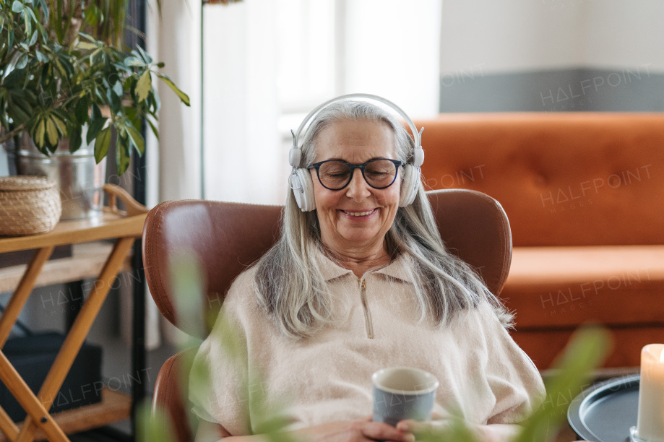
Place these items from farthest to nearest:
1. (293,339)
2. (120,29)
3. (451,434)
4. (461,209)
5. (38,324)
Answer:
(38,324) → (120,29) → (461,209) → (293,339) → (451,434)

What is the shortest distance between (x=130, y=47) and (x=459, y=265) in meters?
1.48

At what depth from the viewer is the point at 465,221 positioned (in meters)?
1.67

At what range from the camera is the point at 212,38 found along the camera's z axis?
9.30 feet

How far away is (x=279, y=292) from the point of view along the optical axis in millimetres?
1391

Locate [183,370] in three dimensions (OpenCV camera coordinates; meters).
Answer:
(-0.24, 0.24, 1.29)

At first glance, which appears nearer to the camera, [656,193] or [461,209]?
[461,209]

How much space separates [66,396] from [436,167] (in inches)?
56.0

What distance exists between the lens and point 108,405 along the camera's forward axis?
7.84 feet

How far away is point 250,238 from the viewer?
5.24 ft

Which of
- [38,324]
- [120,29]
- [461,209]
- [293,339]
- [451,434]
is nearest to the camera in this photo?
[451,434]

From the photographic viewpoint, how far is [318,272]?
143 cm

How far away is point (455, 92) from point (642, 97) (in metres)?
1.01

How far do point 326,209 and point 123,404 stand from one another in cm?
126

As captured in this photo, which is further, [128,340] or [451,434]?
[128,340]

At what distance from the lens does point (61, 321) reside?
2.64 meters

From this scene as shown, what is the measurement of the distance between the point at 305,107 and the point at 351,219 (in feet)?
6.88

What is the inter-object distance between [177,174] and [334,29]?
1.11m

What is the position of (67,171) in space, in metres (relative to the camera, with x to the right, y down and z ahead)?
(-0.62, -0.12, 1.94)

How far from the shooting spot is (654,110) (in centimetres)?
423

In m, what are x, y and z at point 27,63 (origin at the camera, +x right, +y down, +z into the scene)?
(-0.63, -0.33, 1.73)

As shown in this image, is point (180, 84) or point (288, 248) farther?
point (180, 84)

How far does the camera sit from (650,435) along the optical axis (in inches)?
56.3
